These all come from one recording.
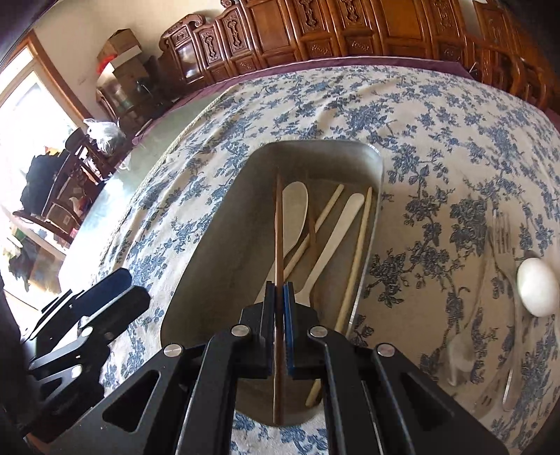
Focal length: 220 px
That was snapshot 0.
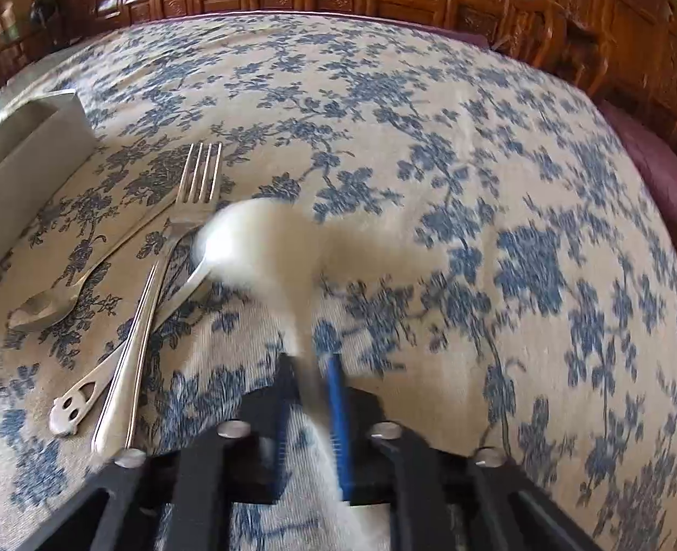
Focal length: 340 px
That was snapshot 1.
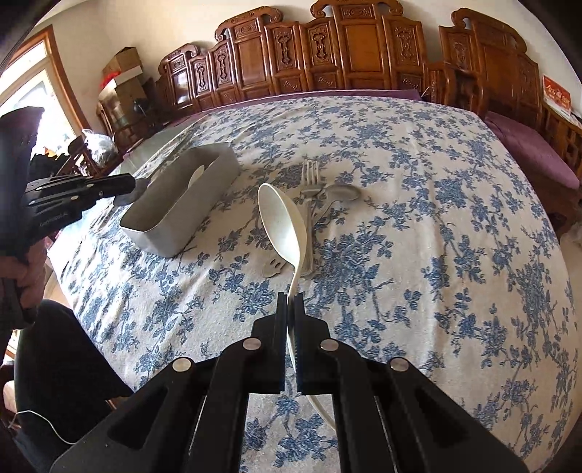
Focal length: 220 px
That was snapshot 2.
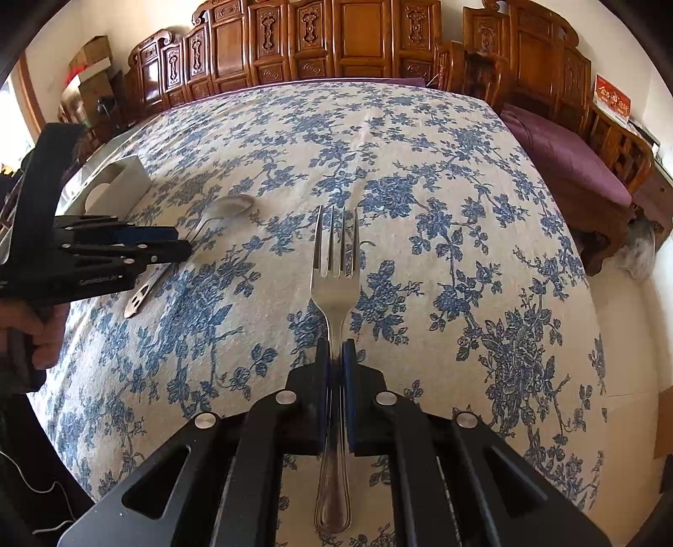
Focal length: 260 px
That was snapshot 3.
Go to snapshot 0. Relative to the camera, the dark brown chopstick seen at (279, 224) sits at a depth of 14.7 cm.
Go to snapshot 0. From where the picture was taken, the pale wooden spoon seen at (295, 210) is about 19.1 cm away.
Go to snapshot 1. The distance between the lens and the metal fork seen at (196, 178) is 18.9 cm.
